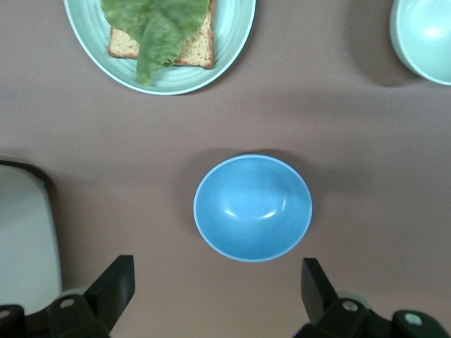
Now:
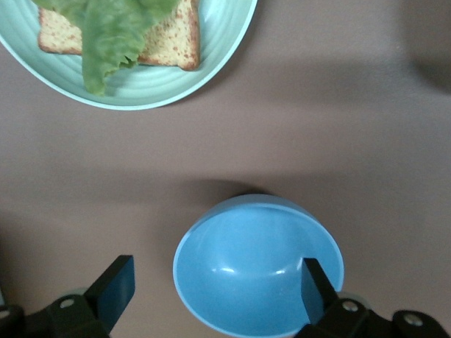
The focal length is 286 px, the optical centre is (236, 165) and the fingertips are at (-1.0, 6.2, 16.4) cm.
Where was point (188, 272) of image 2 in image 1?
[204, 211]
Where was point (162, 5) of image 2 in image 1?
[191, 27]
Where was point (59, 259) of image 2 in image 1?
[103, 213]
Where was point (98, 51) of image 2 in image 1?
[150, 55]
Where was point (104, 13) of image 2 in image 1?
[156, 32]
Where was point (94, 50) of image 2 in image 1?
[147, 54]
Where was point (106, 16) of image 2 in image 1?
[157, 33]
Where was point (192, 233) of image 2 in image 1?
[206, 181]
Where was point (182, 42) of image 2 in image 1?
[203, 50]
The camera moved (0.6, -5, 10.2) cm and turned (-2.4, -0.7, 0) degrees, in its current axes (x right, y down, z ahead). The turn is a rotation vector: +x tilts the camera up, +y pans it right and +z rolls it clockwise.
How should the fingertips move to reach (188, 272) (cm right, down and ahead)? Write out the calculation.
Match in image 1: (204, 211)
Lens distortion: small
Without the rotation = (204, 211) rotated by (2.4, 0.7, 0) degrees = (208, 199)
Disparity in y = 199 - 272 = -73 px
Pixels from centre = 199 - 165 = 34 px
Depth = (focal length × move down - pixels from centre × move ahead) / disparity = (286 × (-5) - 34 × 10.2) / (-73) = (-1430 - 346.8) / (-73) = -1776.8 / (-73) = 24.3 cm
Right of the camera = (x - centre x) × depth / focal length = (188 - 236) × 24.3 / 286 = -4.1 cm
Down from the camera = (y - centre y) × depth / focal length = (272 - 165) × 24.3 / 286 = 9.1 cm
From the fingertips = (right, down, depth) - fingertips = (-4.1, 9.1, 24.3) - (-1.0, 6.2, 16.4) = (-3.1, 2.9, 7.9) cm
If I closed now, would that point be between the fingertips? no
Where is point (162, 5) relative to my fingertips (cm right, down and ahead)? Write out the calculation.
Match in image 1: (191, 27)
Lens distortion: small
Without the rotation = (191, 27) rotated by (2.4, 0.7, 0) degrees = (194, 12)
Disparity in x = 194 - 162 = 32 px
Pixels from centre = 194 - 236 = -42 px
Depth = (focal length × move right - pixels from centre × move ahead) / disparity = (286 × 0.6 - (-42) × 10.2) / 32 = (171.6 - (-428.4)) / 32 = 600 / 32 = 18.8 cm
Right of the camera = (x - centre x) × depth / focal length = (162 - 236) × 18.8 / 286 = -4.9 cm
Down from the camera = (y - centre y) × depth / focal length = (5 - 165) × 18.8 / 286 = -10.5 cm
From the fingertips = (right, down, depth) - fingertips = (-4.9, -10.5, 18.8) - (-1.0, 6.2, 16.4) = (-3.9, -16.7, 2.4) cm
If I closed now, would that point be between the fingertips? no
